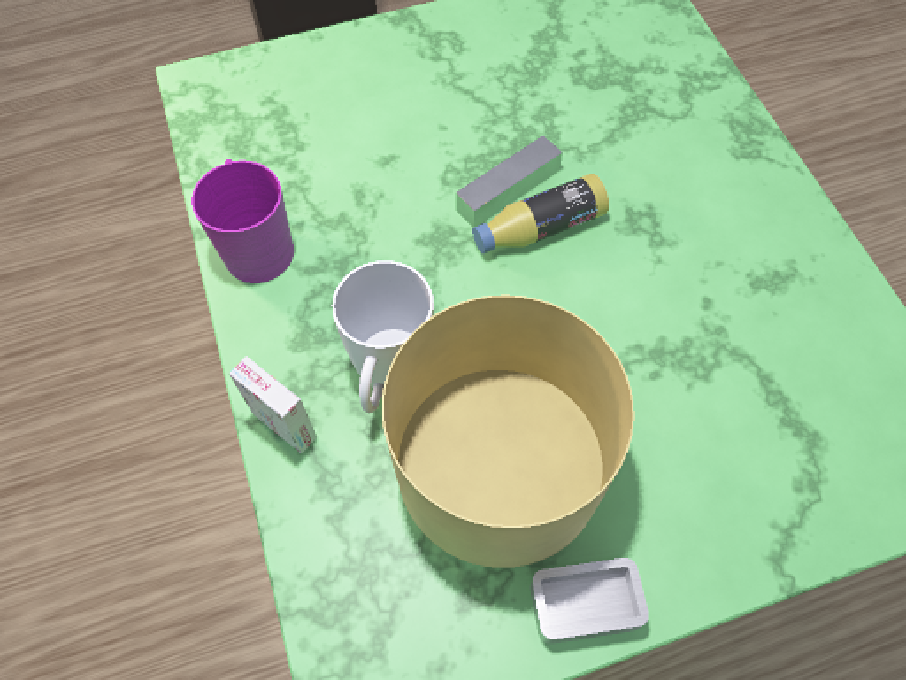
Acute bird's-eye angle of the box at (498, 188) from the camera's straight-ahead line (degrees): 52°
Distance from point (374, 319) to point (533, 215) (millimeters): 203 mm
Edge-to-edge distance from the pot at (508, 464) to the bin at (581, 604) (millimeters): 12 mm
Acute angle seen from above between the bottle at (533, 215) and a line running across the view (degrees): 25°
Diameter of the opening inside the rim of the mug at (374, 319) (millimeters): 87 mm
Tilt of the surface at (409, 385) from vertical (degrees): 1°
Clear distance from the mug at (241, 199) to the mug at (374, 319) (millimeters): 112 mm
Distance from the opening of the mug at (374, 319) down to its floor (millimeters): 113 mm
